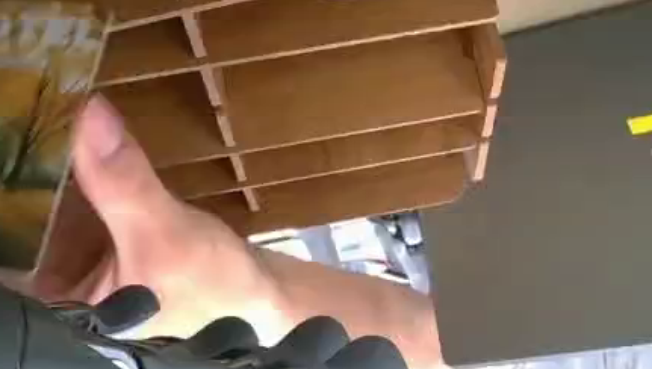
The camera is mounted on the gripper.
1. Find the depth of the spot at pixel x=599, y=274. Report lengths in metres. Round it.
roughly 0.41 metres
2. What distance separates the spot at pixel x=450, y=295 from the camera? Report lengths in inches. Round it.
roughly 17 inches
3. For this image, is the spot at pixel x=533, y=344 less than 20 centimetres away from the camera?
no
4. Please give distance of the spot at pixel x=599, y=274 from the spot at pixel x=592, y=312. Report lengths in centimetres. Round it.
roughly 2 centimetres
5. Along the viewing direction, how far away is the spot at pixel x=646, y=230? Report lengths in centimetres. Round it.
roughly 41 centimetres
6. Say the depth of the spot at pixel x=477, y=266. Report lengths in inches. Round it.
roughly 17 inches
